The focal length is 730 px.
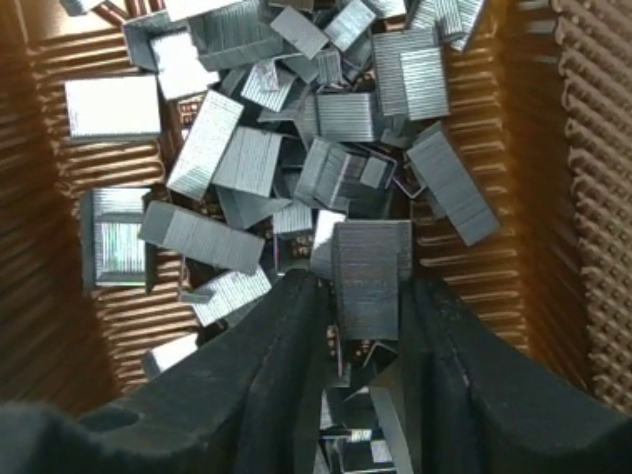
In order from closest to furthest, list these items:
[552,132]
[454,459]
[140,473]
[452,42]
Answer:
[140,473]
[454,459]
[552,132]
[452,42]

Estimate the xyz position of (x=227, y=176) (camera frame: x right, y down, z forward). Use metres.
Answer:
(-0.018, -0.013, 0.152)

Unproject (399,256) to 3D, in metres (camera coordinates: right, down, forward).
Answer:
(0.016, 0.004, 0.140)

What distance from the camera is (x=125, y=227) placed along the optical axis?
0.520ft

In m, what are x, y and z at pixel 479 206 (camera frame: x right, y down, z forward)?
(0.034, -0.006, 0.148)

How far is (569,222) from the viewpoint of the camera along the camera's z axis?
0.116 metres

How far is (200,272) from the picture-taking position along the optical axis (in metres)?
0.162

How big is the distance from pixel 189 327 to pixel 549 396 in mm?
101

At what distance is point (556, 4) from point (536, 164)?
0.034 meters

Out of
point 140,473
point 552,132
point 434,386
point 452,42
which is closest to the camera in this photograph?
point 140,473

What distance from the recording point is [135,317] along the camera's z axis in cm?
16.7

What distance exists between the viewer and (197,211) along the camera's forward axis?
159 millimetres

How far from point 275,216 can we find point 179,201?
0.070ft

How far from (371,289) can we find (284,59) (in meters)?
0.049

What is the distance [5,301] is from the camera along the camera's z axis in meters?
0.139

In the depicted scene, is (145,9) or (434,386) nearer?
(434,386)

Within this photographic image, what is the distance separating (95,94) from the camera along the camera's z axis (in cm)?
15.2

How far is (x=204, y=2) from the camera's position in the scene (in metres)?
0.142

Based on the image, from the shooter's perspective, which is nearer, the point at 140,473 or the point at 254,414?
the point at 140,473

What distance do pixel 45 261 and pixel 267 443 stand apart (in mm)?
89

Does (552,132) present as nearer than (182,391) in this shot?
No

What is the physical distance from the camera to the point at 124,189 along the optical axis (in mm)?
158

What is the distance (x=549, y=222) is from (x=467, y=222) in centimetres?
2.4
